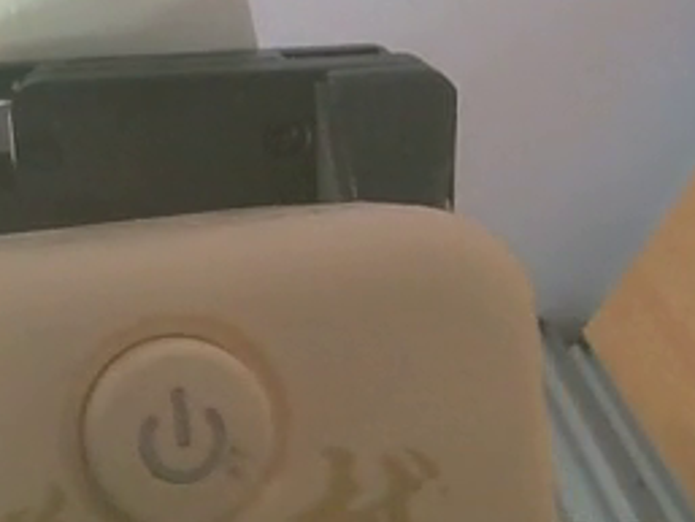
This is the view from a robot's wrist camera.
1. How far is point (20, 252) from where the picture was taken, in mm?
Around 77 mm
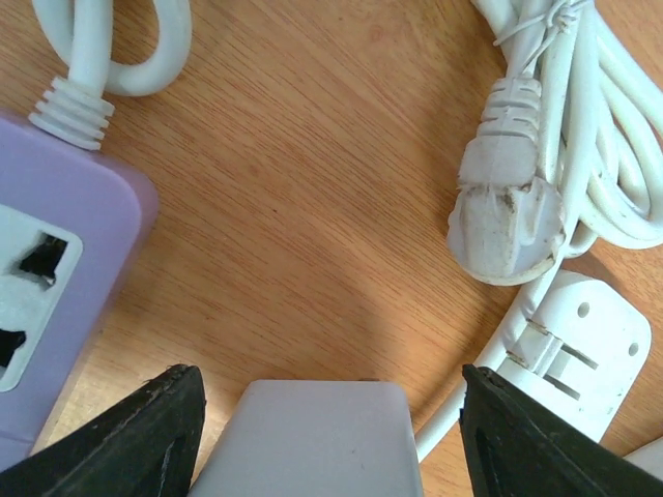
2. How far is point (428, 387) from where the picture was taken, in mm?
Around 144 mm
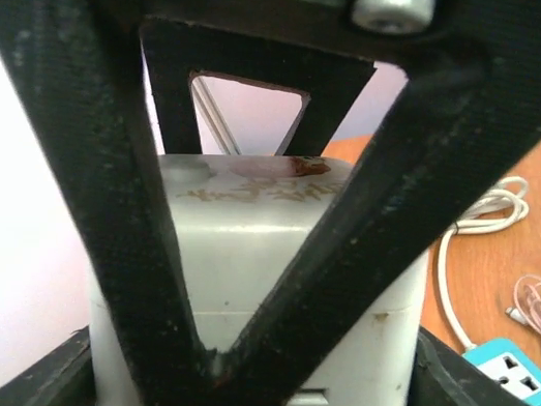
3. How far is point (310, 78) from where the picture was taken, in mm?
Around 107 mm
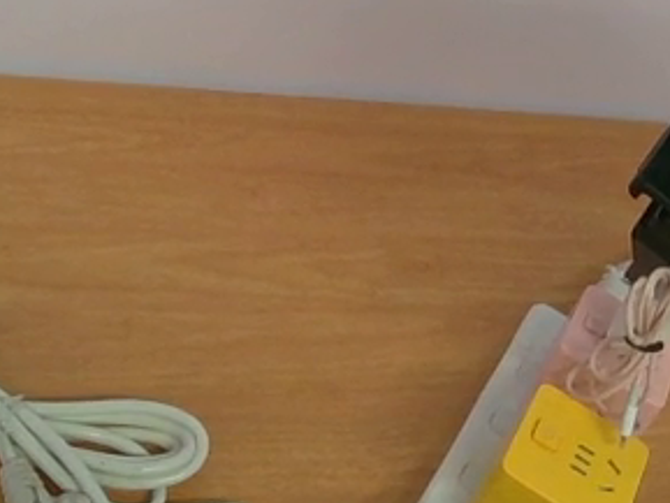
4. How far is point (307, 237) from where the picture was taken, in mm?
Around 612 mm
